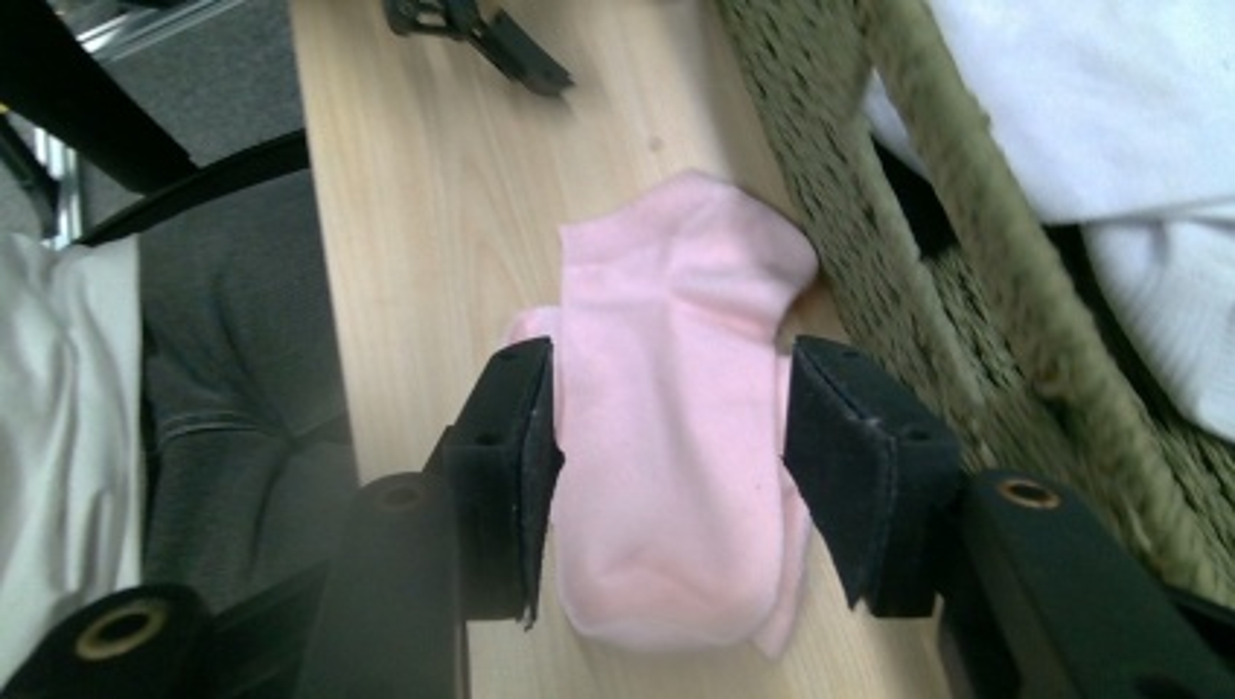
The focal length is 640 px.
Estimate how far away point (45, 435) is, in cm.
29.9
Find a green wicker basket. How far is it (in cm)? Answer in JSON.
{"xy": [916, 318], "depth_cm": 16.1}
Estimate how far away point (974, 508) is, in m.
0.067
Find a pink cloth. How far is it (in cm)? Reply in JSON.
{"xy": [680, 511], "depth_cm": 22.1}
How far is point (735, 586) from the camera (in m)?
0.208
